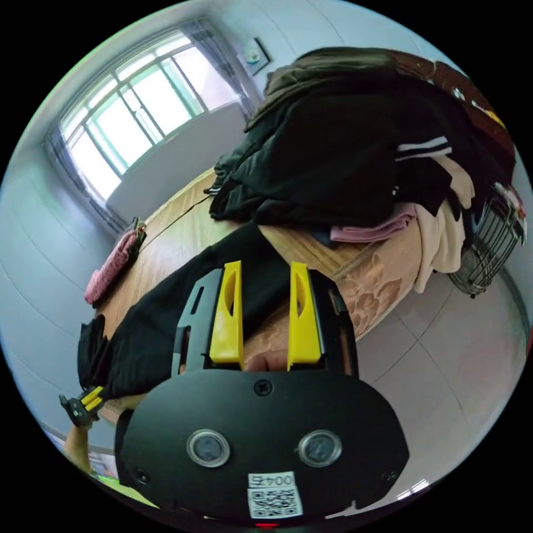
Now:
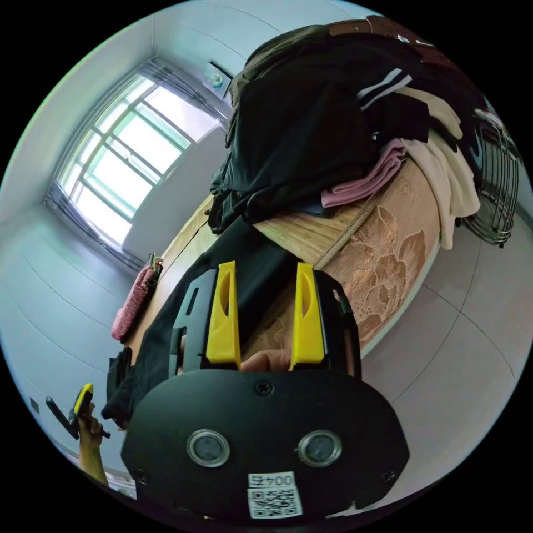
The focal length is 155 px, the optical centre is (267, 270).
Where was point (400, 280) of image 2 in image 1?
[372, 312]
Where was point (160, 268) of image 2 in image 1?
[144, 236]
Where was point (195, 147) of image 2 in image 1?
[206, 116]
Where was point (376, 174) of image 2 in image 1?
[383, 227]
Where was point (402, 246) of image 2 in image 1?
[382, 288]
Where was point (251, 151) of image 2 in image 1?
[281, 162]
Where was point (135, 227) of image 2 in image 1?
[124, 184]
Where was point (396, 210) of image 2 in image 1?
[387, 259]
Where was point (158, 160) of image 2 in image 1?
[165, 120]
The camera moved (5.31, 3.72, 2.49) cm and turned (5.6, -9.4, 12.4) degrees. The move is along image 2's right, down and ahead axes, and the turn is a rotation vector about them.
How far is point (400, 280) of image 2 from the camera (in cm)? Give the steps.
In image 1: (372, 312)
Lens distortion: too large to triangulate
Depth by eye: about 17.9 cm
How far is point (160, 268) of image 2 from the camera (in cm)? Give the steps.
In image 1: (144, 236)
Lens distortion: too large to triangulate
Depth by eye: about 94.6 cm
